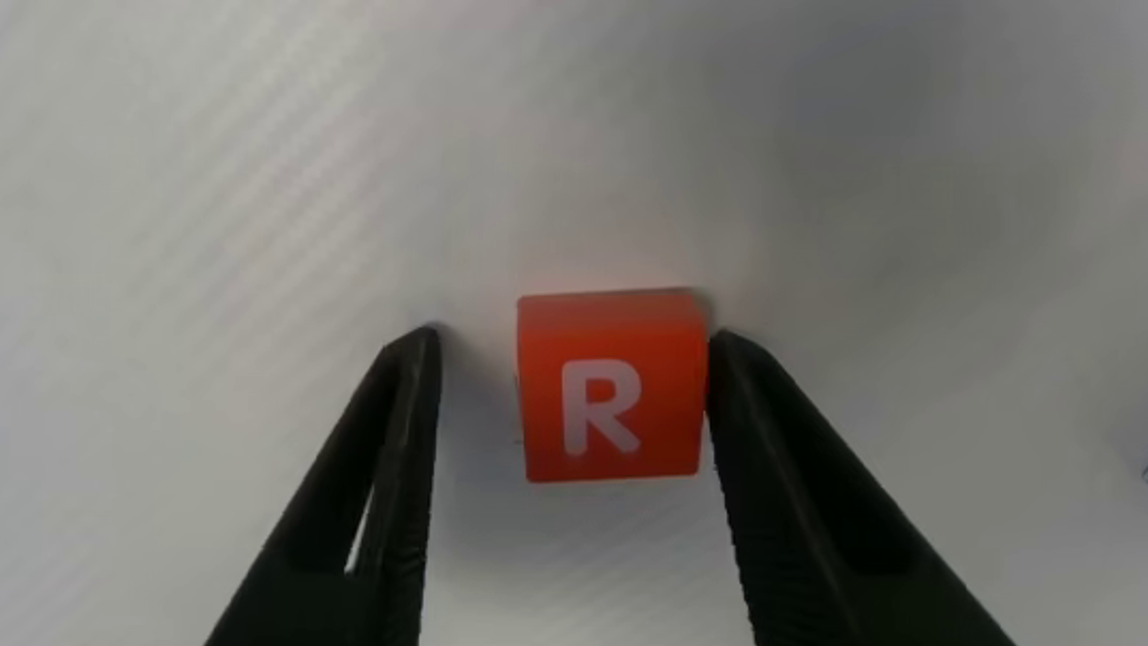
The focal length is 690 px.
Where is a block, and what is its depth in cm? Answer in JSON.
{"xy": [610, 345], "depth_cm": 10.6}
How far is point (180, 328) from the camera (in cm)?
12.2
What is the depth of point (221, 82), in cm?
10.2
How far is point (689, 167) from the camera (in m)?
0.106
